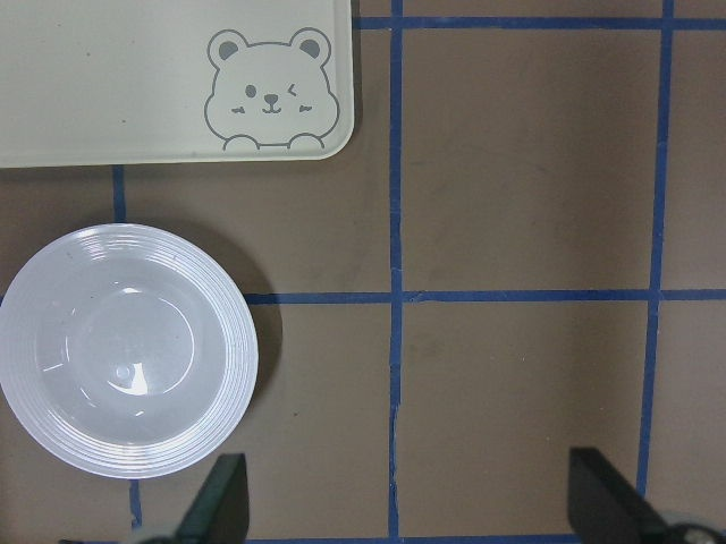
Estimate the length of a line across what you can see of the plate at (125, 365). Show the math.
Real size ≈ 22.5 cm
Edge pixels: (129, 224), (129, 478)
Size in the image = 478 - 224 = 254 px
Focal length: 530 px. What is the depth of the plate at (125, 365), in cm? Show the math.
Distance from the camera = focal length * real size / size in the image = 530 * 22.5 / 254 = 46.9 cm
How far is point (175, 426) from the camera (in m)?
0.473
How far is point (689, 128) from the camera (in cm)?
46.4
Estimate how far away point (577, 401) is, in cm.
49.6
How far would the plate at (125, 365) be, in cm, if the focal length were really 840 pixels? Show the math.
Distance from the camera = focal length * real size / size in the image = 840 * 22.5 / 254 = 74.4 cm
